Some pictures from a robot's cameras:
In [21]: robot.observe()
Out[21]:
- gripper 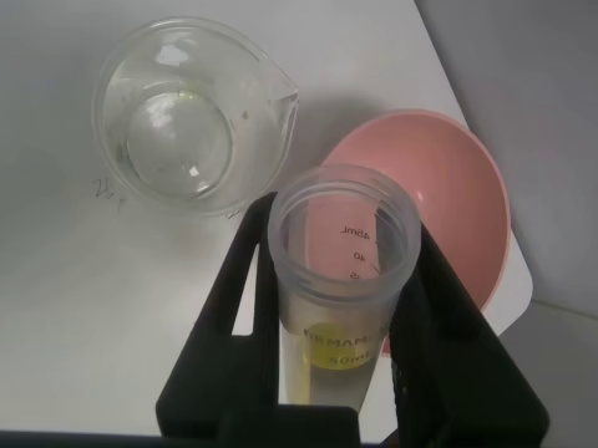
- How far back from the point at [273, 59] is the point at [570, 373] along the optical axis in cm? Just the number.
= 11.4
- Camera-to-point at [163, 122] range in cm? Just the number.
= 25.7
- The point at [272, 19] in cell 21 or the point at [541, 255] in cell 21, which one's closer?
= point at [272, 19] in cell 21
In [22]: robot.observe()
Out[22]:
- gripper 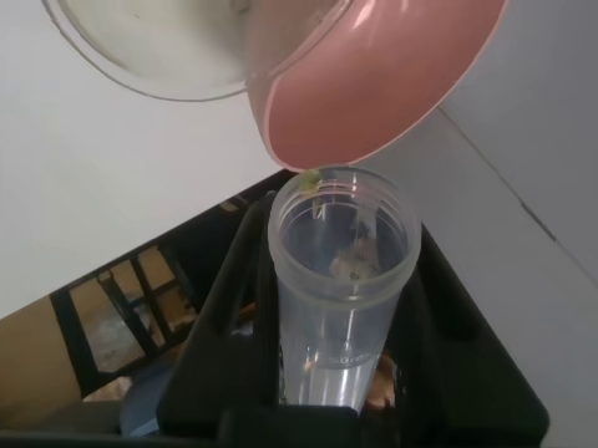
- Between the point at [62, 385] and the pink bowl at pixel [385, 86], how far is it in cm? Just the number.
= 94.9
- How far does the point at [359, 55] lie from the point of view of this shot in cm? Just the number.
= 27.4
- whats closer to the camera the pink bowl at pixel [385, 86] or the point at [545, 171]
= pink bowl at pixel [385, 86]
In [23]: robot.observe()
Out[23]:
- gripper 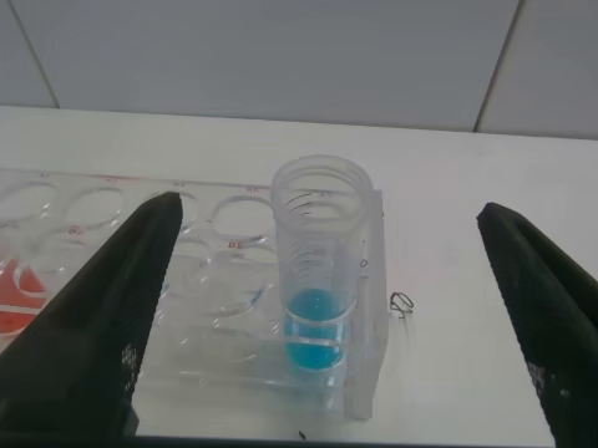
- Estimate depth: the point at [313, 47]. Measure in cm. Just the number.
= 33.0
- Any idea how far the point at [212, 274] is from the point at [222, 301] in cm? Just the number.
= 2.3
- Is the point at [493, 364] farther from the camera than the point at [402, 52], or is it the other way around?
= point at [402, 52]
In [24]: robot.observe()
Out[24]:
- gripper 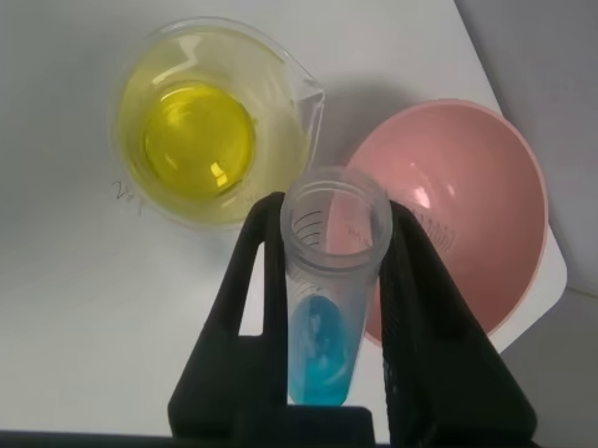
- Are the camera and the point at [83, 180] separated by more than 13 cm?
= yes
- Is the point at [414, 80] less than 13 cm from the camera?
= no
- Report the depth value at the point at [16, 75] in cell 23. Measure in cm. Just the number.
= 37.8
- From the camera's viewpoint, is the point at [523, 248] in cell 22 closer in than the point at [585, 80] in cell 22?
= no
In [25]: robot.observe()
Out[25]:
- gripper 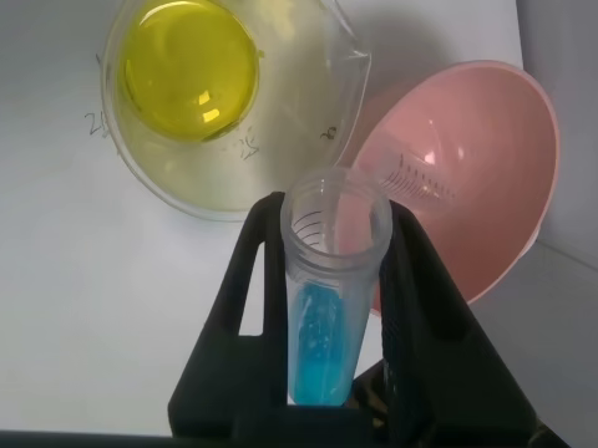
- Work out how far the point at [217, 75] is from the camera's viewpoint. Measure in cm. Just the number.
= 21.3
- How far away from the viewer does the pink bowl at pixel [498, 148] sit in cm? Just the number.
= 25.7
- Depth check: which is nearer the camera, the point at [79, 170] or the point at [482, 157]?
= point at [79, 170]
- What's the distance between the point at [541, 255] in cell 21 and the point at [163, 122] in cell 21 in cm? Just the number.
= 33.4
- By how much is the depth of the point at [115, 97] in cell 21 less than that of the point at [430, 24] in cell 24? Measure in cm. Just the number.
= 4.6
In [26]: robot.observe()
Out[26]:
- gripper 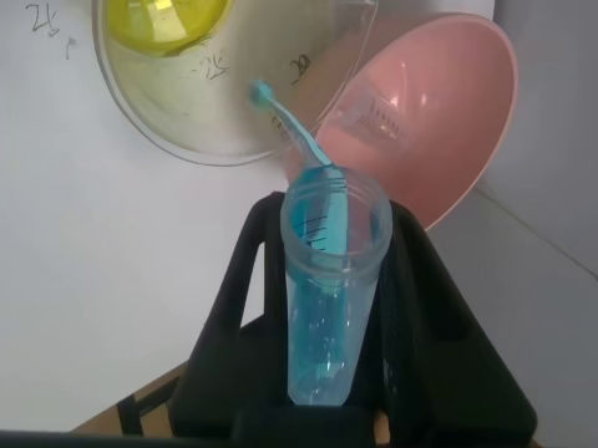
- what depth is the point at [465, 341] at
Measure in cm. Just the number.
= 7.7
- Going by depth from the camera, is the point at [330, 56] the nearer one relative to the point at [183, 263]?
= yes
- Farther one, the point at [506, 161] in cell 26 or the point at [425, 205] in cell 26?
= point at [506, 161] in cell 26
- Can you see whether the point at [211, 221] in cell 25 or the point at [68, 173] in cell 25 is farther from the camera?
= point at [211, 221] in cell 25
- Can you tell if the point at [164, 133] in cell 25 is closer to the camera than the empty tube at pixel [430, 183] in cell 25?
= yes
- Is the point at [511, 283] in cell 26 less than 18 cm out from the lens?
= no
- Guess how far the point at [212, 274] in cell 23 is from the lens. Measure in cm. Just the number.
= 24.1
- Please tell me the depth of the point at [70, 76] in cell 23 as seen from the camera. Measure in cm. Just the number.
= 37.4
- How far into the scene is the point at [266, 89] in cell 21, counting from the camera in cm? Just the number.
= 28.1
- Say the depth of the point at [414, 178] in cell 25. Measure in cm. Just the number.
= 27.7
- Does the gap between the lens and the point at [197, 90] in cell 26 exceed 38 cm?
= no
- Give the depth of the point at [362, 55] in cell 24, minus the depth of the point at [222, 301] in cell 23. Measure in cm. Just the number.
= 5.6
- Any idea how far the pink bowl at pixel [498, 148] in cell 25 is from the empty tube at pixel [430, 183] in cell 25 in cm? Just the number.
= 4.7
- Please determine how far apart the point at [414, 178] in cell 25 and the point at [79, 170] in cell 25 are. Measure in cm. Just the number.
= 20.5
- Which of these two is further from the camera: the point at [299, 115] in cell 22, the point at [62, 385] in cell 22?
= point at [62, 385] in cell 22
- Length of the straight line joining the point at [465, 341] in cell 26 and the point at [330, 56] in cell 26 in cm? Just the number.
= 17.7
